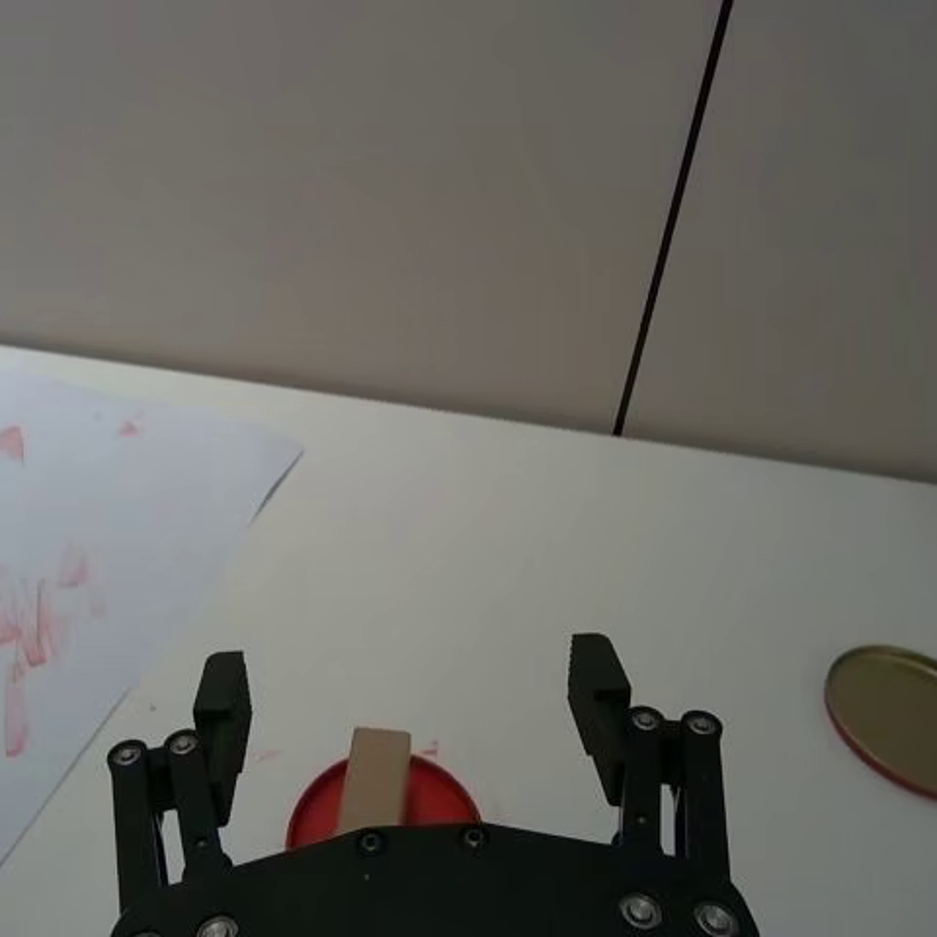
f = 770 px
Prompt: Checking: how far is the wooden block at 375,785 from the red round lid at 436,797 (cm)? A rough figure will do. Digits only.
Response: 4

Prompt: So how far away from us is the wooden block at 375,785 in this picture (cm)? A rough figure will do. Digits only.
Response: 22

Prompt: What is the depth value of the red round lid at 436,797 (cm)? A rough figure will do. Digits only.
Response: 25

